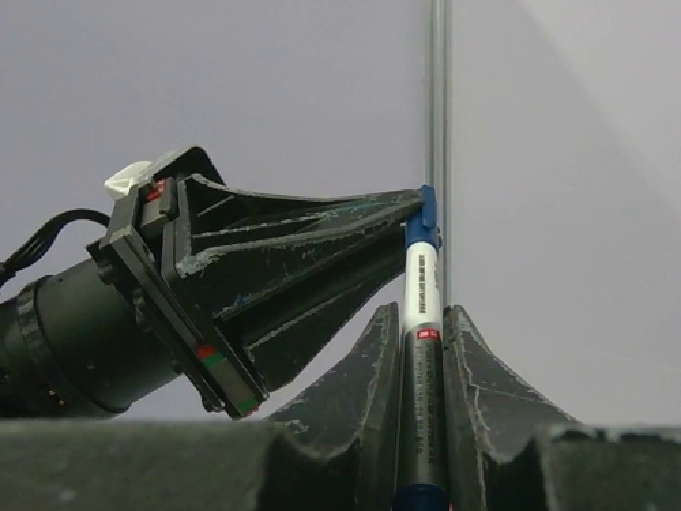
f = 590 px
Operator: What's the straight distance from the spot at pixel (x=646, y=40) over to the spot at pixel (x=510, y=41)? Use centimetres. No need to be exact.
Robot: About 19 centimetres.
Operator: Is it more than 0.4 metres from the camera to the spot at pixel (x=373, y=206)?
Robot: No.
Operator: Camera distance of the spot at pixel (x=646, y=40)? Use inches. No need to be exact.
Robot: About 26 inches.
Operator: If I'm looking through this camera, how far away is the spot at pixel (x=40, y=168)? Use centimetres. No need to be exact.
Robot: About 76 centimetres.
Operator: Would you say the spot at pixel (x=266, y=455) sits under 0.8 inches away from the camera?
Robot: No.
